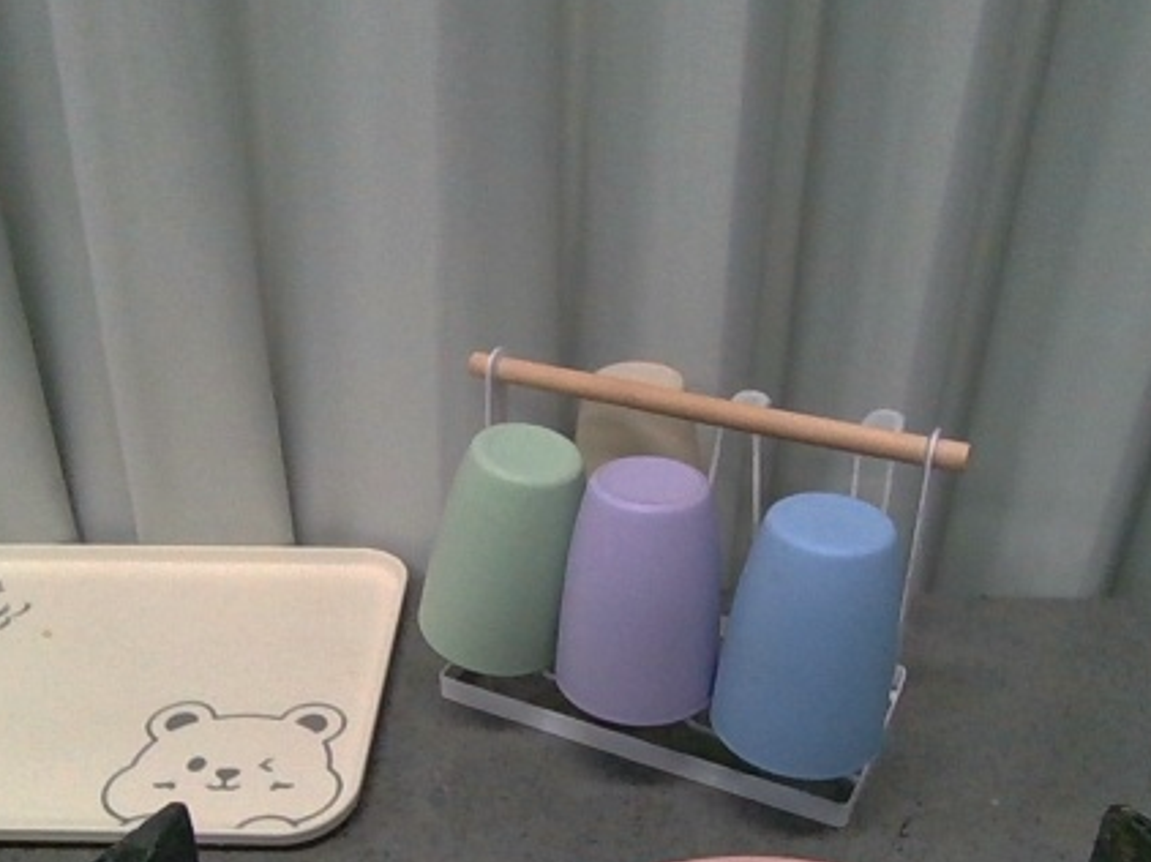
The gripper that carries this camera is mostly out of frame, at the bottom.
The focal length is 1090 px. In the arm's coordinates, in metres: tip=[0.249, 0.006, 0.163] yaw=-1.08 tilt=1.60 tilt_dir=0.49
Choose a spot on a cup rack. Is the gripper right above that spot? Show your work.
Cup rack: at (685, 748)
Where the gripper would land: below the picture
Offset right in the picture ≈ 0.061 m
Offset up in the picture ≈ 0.361 m
Picture right, in the arm's axes = (cos(yaw), sin(yaw)) = (cos(-1.08), sin(-1.08)) = (0.471, -0.882)
Picture up, in the arm's axes = (-sin(yaw), cos(yaw)) = (0.882, 0.471)
Move = offset right × picture right + offset up × picture up = 0.061 × (0.471, -0.882) + 0.361 × (0.882, 0.471) = (0.347, 0.116) m
Goal = tip + move = (0.249, 0.006) + (0.347, 0.116) = (0.596, 0.122) m
Length of the move = √(0.347² + 0.116²) = 0.366 m
Lined up (within 0.02 m)? 0.366 ≥ 0.02, so no
